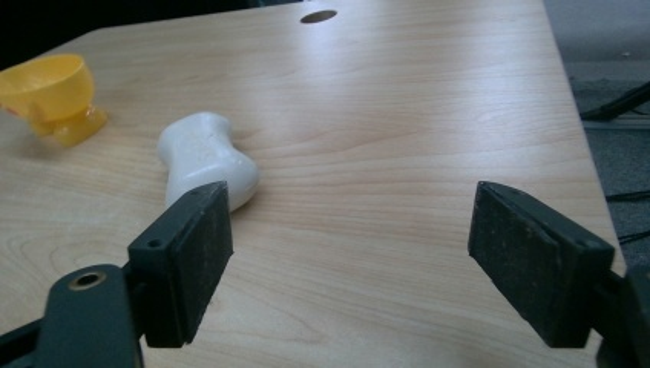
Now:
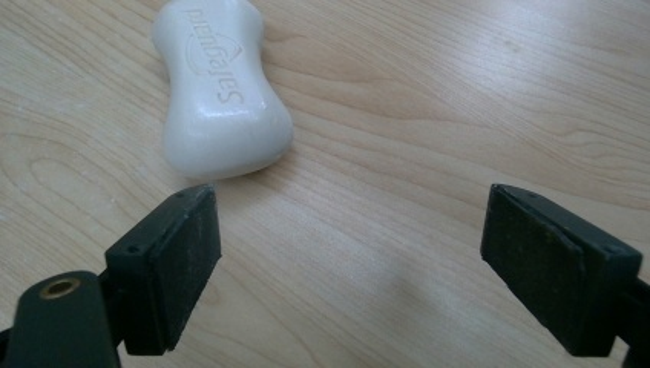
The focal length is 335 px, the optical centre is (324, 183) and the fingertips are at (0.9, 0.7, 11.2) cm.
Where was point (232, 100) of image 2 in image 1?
[208, 158]
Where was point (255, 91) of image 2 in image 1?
[222, 149]
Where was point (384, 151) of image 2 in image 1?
[336, 171]
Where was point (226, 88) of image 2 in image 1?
[203, 153]
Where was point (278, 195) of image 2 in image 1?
[259, 223]
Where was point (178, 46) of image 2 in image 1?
[171, 145]
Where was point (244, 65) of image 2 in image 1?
[215, 140]
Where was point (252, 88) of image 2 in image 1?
[220, 148]
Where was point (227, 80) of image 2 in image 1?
[204, 150]
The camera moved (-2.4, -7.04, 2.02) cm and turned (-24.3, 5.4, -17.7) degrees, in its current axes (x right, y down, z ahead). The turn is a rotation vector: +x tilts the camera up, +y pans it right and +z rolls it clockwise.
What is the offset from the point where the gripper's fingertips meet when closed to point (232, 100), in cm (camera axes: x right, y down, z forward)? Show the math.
In image 1: (208, 158)
Lens distortion: small
Corrected for the turn = (208, 158) rotated by (24.3, -5.4, 17.7) degrees = (190, -52)
Parallax in y = -52 - 100 = -152 px
Pixels from centre = -52 - 183 = -235 px
Depth = (focal length · move down - pixels from centre · move ahead) / parallax = (335 · (-7.04) - (-235) · 2.02) / (-152) = (-2358.4 - (-474.7)) / (-152) = -1883.7 / (-152) = 12.4 cm
Right of the camera = (x - centre x) · depth / focal length = (232 - 324) · 12.4 / 335 = -3.4 cm
Down from the camera = (y - centre y) · depth / focal length = (100 - 183) · 12.4 / 335 = -3.1 cm
From the fingertips = (right, down, depth) - fingertips = (-3.4, -3.1, 12.4) - (0.9, 0.7, 11.2) = (-4.3, -3.8, 1.2) cm
If I closed now, would that point be between the fingertips? no
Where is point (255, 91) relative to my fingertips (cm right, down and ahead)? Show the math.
In image 1: (222, 149)
Lens distortion: small
Corrected for the turn = (222, 149) rotated by (24.3, -5.4, 17.7) degrees = (209, -58)
Parallax in y = -58 - 91 = -149 px
Pixels from centre = -58 - 183 = -241 px
Depth = (focal length · move down - pixels from centre · move ahead) / parallax = (335 · (-7.04) - (-241) · 2.02) / (-149) = (-2358.4 - (-486.82)) / (-149) = -1871.58 / (-149) = 12.6 cm
Right of the camera = (x - centre x) · depth / focal length = (255 - 324) · 12.6 / 335 = -2.6 cm
Down from the camera = (y - centre y) · depth / focal length = (91 - 183) · 12.6 / 335 = -3.5 cm
From the fingertips = (right, down, depth) - fingertips = (-2.6, -3.5, 12.6) - (0.9, 0.7, 11.2) = (-3.5, -4.2, 1.4) cm
If I closed now, would that point be between the fingertips? no
